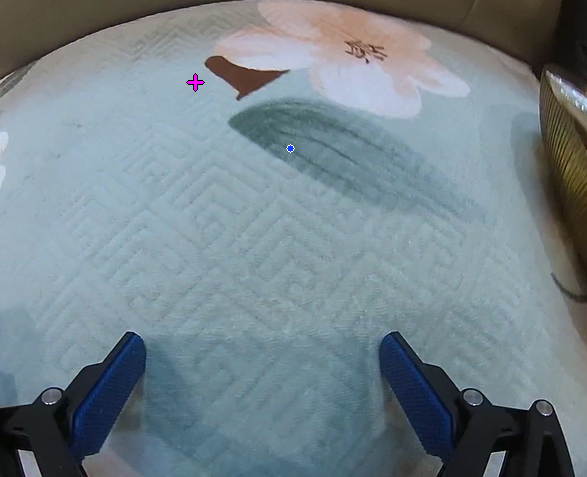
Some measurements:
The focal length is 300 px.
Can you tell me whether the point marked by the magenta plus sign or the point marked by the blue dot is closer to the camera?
The point marked by the blue dot.
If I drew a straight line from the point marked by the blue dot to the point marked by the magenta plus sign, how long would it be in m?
0.092 m.
